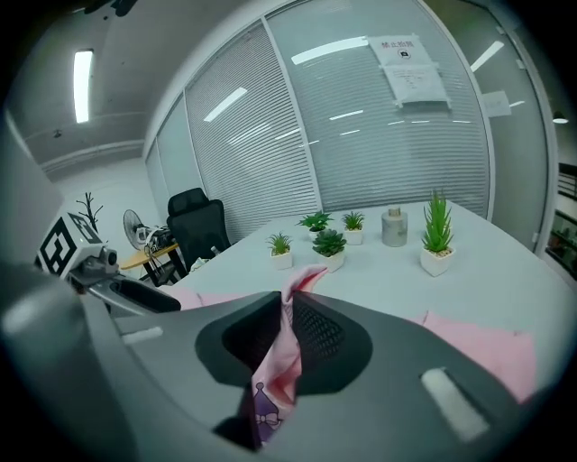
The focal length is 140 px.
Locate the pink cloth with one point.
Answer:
(282, 347)

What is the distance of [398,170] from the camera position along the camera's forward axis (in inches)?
22.21

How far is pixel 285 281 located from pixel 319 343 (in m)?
0.233

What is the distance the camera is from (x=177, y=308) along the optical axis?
0.497 feet

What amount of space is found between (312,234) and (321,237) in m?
0.135

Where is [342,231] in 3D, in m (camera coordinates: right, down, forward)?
(0.188, 0.019, 0.463)

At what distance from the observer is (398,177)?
57.6cm

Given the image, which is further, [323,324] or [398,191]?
[398,191]

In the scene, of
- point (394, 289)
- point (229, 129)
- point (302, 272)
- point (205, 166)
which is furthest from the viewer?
point (205, 166)

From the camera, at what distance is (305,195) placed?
837 millimetres

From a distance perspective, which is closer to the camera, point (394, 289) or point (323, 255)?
point (394, 289)

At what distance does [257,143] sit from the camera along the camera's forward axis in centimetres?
83.3

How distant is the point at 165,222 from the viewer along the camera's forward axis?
7.119ft

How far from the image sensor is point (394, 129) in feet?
1.630

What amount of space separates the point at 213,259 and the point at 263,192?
602 mm

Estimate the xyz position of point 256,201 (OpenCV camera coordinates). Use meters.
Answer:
(-0.247, -0.187, 1.017)

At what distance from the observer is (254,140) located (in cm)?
83.3

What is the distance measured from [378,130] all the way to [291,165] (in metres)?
0.524
